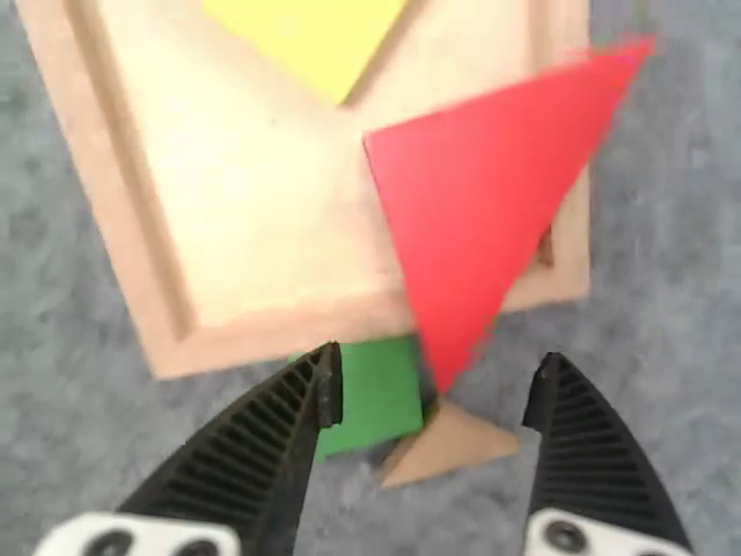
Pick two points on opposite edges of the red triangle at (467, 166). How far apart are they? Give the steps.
Actual size ≈ 4.4 cm
Edge pixels: (396, 124), (552, 217)
Apparent size = √((552 - 396)² + (217 - 124)²) = 182 px
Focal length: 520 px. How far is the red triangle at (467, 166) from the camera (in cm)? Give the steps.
Distance from the camera = focal length · actual size / apparent size = 520 · 4.4 / 182 = 12.6 cm
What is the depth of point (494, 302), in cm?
13.3
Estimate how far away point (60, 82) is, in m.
0.11
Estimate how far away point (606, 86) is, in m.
0.12
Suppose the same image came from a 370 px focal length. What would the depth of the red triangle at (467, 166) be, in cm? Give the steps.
Distance from the camera = focal length · actual size / apparent size = 370 · 4.4 / 182 = 8.9 cm
